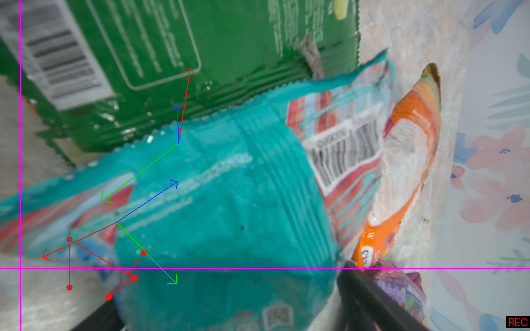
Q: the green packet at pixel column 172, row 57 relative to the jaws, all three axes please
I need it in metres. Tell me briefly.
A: Estimate: 0.022 meters left, 0.089 meters up and 0.001 meters back.
